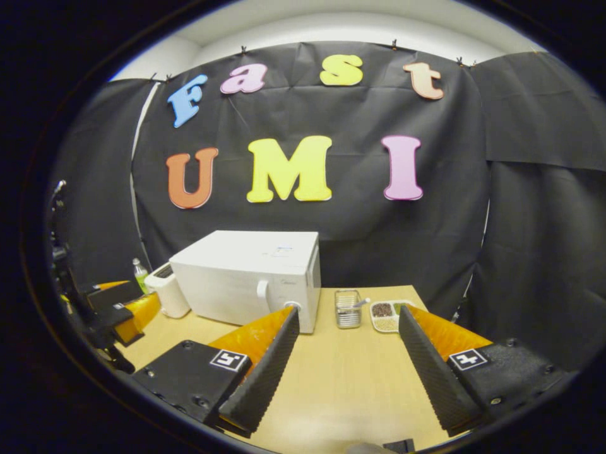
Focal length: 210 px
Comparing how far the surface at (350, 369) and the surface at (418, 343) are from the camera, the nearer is the surface at (418, 343).
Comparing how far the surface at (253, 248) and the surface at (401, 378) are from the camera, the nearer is the surface at (401, 378).
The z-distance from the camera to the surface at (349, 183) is 754mm.
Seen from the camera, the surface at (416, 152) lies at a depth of 666mm.
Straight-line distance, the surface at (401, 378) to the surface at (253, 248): 570mm.
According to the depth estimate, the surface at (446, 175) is 671mm from the camera.
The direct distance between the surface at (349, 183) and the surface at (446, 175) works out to 433mm.
